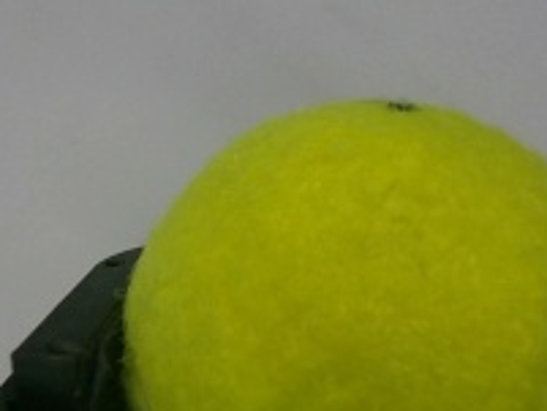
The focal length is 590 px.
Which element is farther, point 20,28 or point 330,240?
point 20,28

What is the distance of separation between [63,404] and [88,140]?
0.502 feet

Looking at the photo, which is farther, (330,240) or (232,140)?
(232,140)

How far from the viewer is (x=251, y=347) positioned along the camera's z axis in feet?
0.199

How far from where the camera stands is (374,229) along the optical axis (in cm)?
6.1

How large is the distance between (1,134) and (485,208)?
18.9cm

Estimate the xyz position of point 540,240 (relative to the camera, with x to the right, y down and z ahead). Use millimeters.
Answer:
(29, 4, 63)

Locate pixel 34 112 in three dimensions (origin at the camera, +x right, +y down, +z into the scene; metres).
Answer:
(-0.083, -0.032, 0.213)

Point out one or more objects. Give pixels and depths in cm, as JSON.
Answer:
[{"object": "tennis ball", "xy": [379, 338], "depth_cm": 5.7}]

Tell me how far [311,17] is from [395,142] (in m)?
0.171

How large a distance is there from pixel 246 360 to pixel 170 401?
11mm

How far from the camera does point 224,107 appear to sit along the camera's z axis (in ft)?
0.696

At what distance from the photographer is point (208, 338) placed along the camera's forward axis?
0.063m

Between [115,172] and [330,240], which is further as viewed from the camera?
[115,172]

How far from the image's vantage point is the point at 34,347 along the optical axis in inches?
2.76

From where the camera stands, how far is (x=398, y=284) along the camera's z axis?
59 millimetres

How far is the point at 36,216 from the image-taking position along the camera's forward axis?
7.82 inches

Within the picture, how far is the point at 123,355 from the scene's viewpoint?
0.076 metres
